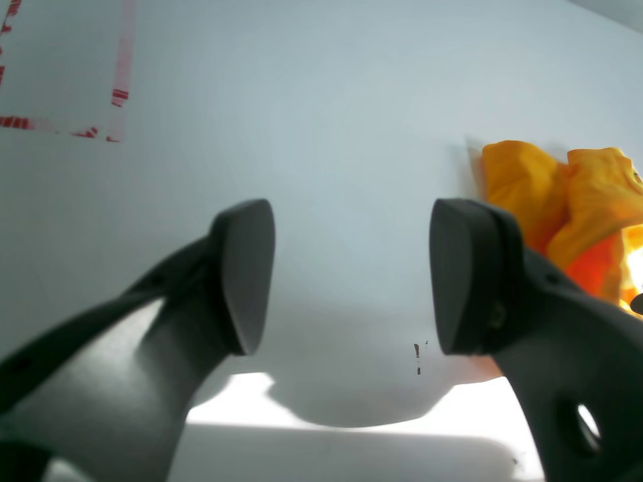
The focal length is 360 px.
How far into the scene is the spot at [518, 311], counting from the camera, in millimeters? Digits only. 78
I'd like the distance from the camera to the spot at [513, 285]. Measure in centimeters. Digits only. 7.7
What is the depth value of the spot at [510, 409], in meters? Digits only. 0.281
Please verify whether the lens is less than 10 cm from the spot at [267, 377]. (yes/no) no
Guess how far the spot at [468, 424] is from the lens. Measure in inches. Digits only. 10.6
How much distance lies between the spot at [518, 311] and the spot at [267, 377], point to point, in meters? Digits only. 0.202
